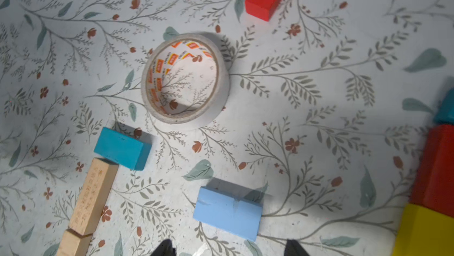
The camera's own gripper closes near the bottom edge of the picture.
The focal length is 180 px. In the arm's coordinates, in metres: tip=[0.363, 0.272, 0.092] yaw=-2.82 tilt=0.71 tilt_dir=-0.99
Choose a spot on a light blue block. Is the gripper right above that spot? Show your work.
Light blue block: at (227, 213)
Spot straight below the gripper: (248, 226)
Error right in the image ≈ -0.018 m
Error up in the image ≈ 0.009 m
Image right, in the arm's axes = (cos(yaw), sin(yaw)) = (cos(-2.82), sin(-2.82)) = (-0.949, -0.316)
Image up, in the arm's axes = (-sin(yaw), cos(yaw)) = (0.316, -0.949)
Move = error right · image right + error up · image up = -0.018 · (-0.949, -0.316) + 0.009 · (0.316, -0.949) = (0.020, -0.003) m
Goal = tip + move = (0.363, 0.272) + (0.020, -0.003) = (0.383, 0.269) m
Distance to move = √(0.020² + (-0.003)²) = 0.02022 m
Lined up (within 0.02 m)? 0.02022 ≥ 0.02, so no
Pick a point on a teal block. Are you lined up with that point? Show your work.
Teal block: at (122, 148)
Spot straight below the gripper: (248, 226)
Error right in the image ≈ -0.137 m
Error up in the image ≈ 0.069 m
Image right, in the arm's axes = (cos(yaw), sin(yaw)) = (cos(-2.82), sin(-2.82)) = (-0.949, -0.316)
Image up, in the arm's axes = (-sin(yaw), cos(yaw)) = (0.316, -0.949)
Move = error right · image right + error up · image up = -0.137 · (-0.949, -0.316) + 0.069 · (0.316, -0.949) = (0.152, -0.022) m
Goal = tip + move = (0.363, 0.272) + (0.152, -0.022) = (0.515, 0.250) m
Distance to move = √(0.152² + (-0.022)²) = 0.154 m
Lined up (within 0.02 m)? 0.154 ≥ 0.02, so no
